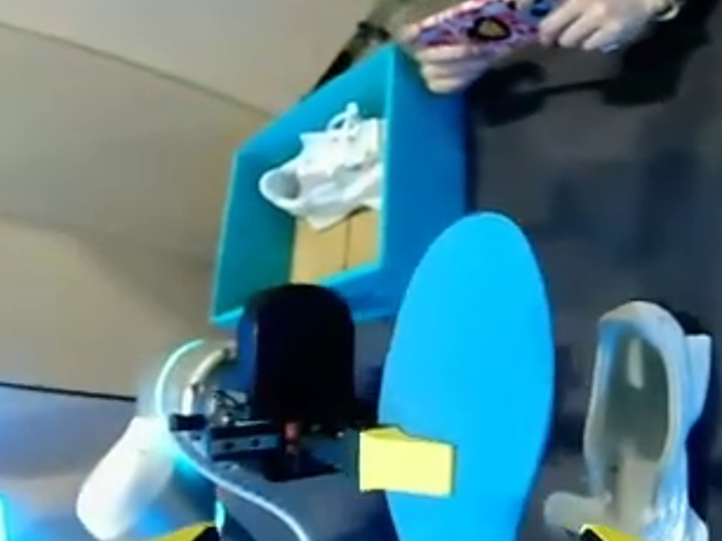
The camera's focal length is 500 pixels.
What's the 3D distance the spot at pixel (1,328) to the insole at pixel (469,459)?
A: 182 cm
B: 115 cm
A

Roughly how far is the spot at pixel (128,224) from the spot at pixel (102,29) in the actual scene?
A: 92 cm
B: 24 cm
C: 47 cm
A

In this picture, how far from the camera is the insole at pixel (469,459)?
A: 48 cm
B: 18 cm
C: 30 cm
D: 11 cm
B

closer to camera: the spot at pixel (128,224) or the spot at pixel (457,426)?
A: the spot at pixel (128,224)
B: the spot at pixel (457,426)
B

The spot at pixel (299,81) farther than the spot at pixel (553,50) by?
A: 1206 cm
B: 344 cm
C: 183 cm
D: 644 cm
C

